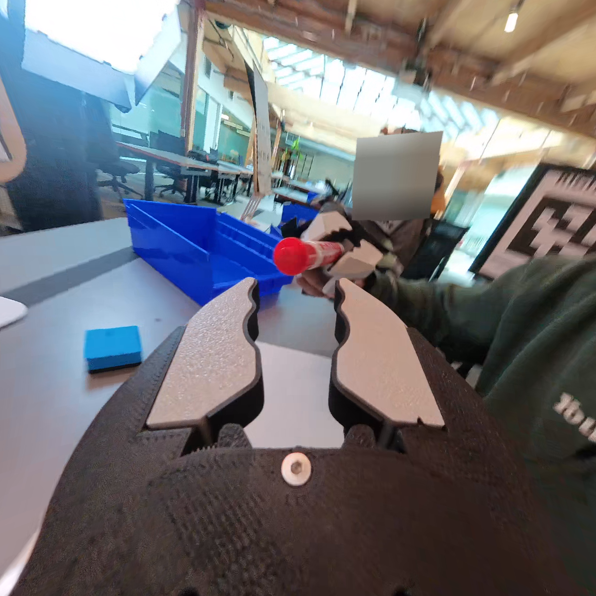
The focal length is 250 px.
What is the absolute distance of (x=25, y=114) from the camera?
726mm

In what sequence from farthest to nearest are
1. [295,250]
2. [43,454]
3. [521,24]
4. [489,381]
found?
[521,24], [489,381], [43,454], [295,250]

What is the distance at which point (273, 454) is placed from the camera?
52 millimetres

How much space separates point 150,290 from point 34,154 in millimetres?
854

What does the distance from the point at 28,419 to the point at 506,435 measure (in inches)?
18.03

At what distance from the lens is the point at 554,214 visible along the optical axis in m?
0.595

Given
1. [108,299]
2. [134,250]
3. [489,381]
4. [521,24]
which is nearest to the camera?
[489,381]

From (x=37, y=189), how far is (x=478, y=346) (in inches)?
41.22

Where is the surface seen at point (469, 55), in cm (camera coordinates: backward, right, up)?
(-383.8, 263.0, 373.8)

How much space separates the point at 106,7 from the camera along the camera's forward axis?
0.430 meters

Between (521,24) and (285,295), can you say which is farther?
(521,24)

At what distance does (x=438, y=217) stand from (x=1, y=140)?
1.419 metres

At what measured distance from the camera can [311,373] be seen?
34.4cm

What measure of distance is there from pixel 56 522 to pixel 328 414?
27.5 cm

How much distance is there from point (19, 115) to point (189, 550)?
120.1 cm

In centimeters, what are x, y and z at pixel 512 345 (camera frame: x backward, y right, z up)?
(-32.0, 27.4, -6.0)

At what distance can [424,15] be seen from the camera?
346.2 centimetres

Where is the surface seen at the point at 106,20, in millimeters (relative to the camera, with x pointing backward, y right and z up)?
(-456, -350, 507)

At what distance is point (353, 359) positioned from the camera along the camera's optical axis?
0.262 ft

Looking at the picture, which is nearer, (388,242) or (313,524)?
(313,524)

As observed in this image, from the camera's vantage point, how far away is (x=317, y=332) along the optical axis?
44.5 centimetres

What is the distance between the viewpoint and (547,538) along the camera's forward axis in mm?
214
